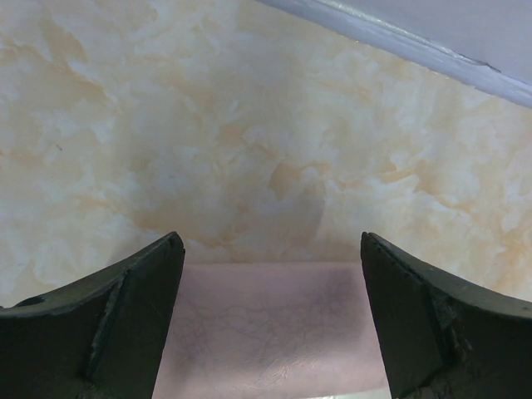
1. Fingertips to the pink cloth seen at <272, 330>, what's the distance?
0.041 metres
